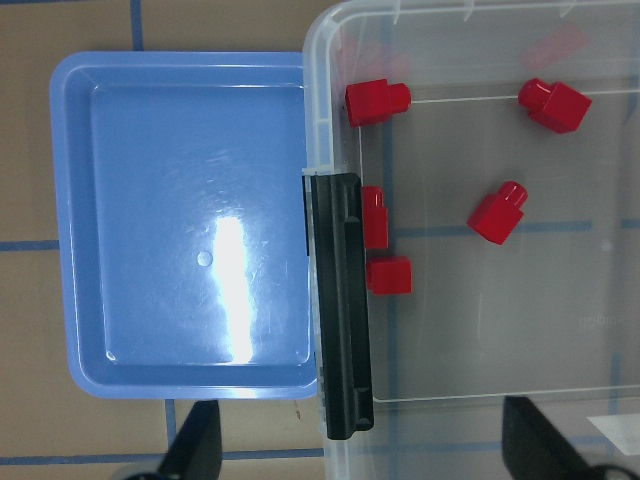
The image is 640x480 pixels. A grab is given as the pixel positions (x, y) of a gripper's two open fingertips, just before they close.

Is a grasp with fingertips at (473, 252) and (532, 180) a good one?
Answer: Yes

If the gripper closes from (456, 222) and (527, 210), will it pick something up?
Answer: Yes

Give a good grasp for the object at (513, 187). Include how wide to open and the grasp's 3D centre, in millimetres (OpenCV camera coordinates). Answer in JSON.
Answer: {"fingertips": [[460, 231], [528, 190]], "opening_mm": 76, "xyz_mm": [167, -30, 451]}

